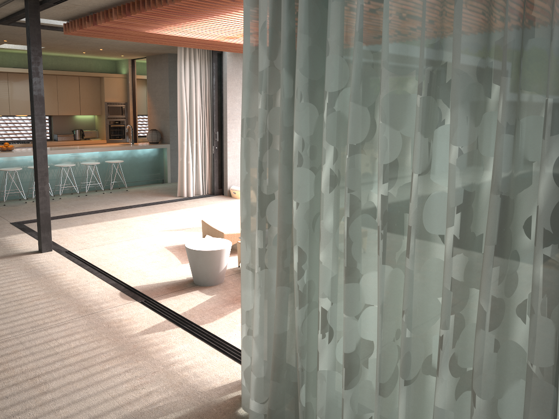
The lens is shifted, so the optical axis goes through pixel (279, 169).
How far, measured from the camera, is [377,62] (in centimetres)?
205

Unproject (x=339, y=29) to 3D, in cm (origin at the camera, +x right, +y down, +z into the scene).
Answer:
(26, -61, 212)

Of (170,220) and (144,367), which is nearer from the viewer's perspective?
(144,367)

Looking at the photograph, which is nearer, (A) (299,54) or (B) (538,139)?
(B) (538,139)

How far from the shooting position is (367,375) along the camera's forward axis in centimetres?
224

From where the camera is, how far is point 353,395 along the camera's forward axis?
7.24 ft

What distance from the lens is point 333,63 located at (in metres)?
2.14

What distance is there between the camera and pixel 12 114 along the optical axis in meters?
10.8

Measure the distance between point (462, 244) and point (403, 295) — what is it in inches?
17.5

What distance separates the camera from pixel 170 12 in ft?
17.0

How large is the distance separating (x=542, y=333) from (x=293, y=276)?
1.19 metres

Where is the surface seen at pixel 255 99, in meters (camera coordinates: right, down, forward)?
(-0.13, -0.37, 2.58)

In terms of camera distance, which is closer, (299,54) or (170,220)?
(299,54)

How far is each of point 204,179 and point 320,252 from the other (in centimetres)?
769

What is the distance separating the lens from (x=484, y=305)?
1.67m

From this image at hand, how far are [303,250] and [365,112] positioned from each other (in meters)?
0.73

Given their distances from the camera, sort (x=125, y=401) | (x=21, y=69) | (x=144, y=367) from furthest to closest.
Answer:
(x=21, y=69) > (x=144, y=367) > (x=125, y=401)

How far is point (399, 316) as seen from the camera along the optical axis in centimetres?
208

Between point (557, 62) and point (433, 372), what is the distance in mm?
1313

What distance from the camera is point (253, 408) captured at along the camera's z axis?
2627 millimetres

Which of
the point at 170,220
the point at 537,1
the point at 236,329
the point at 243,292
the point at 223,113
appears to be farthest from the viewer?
the point at 223,113

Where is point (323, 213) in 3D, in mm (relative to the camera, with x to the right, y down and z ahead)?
(204, 202, 2211)

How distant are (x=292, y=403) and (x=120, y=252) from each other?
3874mm
